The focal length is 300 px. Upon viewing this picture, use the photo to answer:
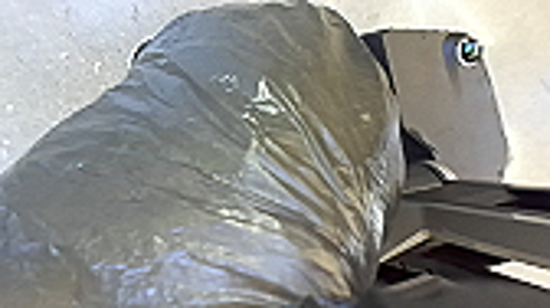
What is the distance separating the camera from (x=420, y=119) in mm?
526

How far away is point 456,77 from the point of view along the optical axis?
0.556m

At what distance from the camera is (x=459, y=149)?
54.0 centimetres

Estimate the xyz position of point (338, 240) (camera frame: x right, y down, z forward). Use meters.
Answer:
(0.030, 0.041, 0.142)

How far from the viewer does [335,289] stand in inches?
5.40

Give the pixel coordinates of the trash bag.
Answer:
[237,139]

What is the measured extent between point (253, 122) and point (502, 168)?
60.4 cm

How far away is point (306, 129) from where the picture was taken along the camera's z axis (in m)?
0.151

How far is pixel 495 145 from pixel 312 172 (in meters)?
0.580

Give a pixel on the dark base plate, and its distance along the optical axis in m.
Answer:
(446, 103), 0.543 m

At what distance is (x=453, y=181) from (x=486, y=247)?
151mm

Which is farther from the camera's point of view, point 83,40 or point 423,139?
point 83,40

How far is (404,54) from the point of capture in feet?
1.760

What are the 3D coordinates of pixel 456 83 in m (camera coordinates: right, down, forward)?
(0.339, -0.132, 0.554)

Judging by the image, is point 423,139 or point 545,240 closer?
point 545,240

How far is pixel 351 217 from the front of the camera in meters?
0.141

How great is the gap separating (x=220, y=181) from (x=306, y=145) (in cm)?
4.5

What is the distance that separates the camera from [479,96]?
0.564 metres

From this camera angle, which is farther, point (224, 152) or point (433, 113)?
point (433, 113)
